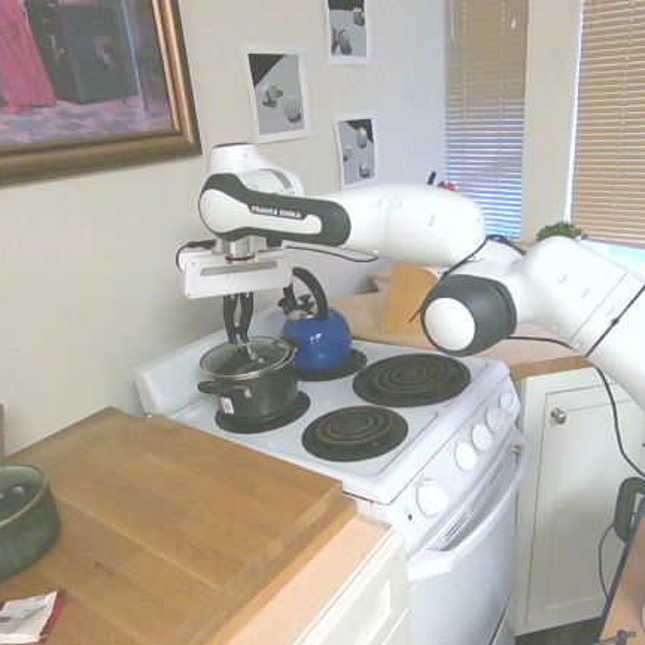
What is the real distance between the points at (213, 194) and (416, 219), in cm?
30.2
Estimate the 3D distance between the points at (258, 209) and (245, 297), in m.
0.277
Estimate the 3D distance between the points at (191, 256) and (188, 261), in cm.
0.9
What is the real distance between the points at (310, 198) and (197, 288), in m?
0.322
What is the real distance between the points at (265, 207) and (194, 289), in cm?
26.8
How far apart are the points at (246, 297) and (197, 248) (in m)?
0.126
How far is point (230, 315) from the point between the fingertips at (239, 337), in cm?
5.7
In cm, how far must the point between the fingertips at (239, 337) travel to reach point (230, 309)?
6.7
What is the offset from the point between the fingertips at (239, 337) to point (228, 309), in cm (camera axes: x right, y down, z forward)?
-1.0, -5.0, -4.6
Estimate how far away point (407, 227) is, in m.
0.758
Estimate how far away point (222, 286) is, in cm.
103.9
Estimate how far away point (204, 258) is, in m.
1.004
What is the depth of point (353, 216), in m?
0.783
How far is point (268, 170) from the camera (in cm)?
92.0
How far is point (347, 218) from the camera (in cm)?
78.2
